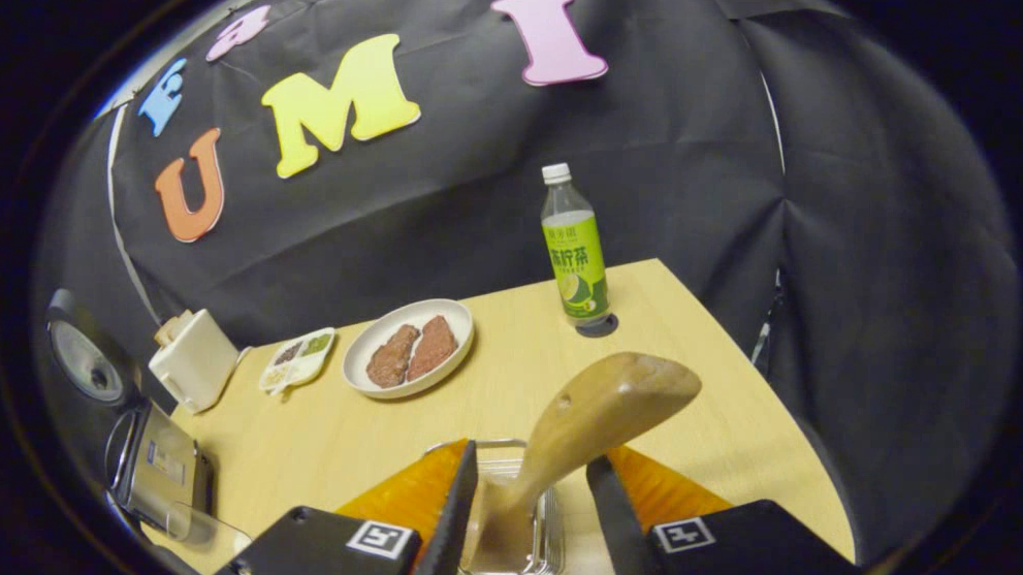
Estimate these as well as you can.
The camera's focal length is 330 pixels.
closer to camera: the green bottle at (567, 211) or the wooden spoon at (631, 391)?

I'd say the wooden spoon.

I'd like to know the width of the green bottle at (567, 211). No need to be exact.

That'd be about 2 in.

